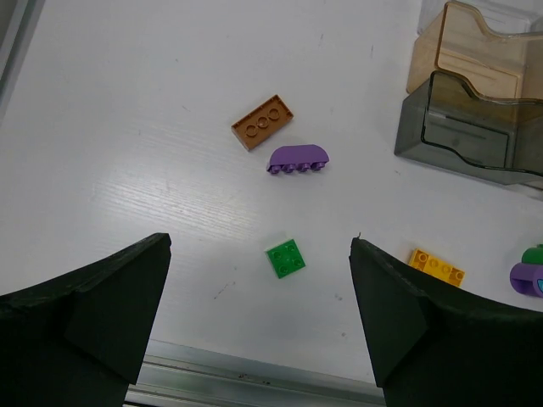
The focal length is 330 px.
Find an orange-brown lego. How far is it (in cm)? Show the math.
Location: (272, 114)
Edge pixels: (254, 110), (271, 134)
Size in the image = sqrt((271 - 254)^2 + (134 - 110)^2) = 29 px
Physical size: about 3.1 cm
Depth = focal length * physical size / size in the image = 330 * 3.1 / 29 = 35.3 cm
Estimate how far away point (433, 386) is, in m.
0.075
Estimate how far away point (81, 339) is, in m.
0.082
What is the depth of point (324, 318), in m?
0.361
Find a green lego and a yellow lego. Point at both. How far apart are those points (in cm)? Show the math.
Green lego: pixel (285, 258), depth: about 34.4 cm
Yellow lego: pixel (422, 262), depth: about 36.6 cm
Gap across the image: about 15.3 cm
Depth gap = 36.6 - 34.4 = 2.2 cm
Total distance = sqrt(gap across the image^2 + depth gap^2) = sqrt(15.3^2 + 2.2^2) = 15.5 cm
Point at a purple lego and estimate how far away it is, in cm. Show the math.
Location: (287, 158)
Edge pixels: (270, 160), (327, 156)
Size in the image = sqrt((327 - 270)^2 + (160 - 156)^2) = 57 px
Physical size: about 6.1 cm
Depth = focal length * physical size / size in the image = 330 * 6.1 / 57 = 35.3 cm
